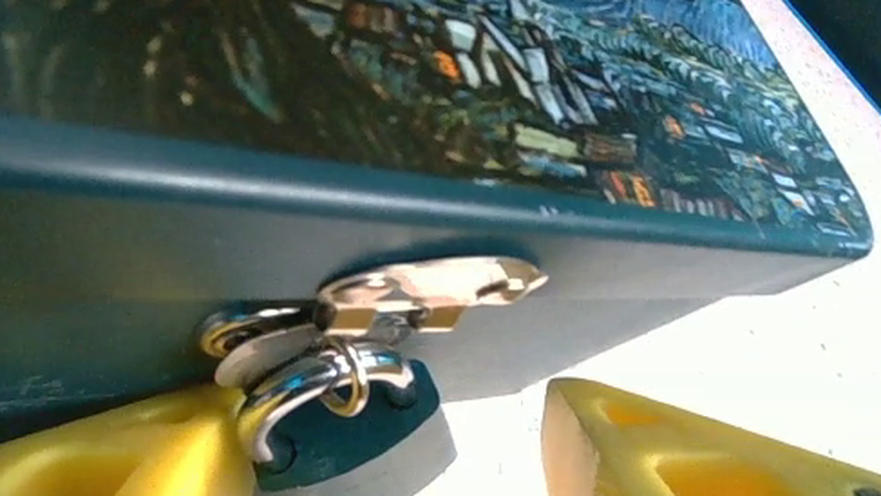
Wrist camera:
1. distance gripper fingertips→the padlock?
1.5 cm.
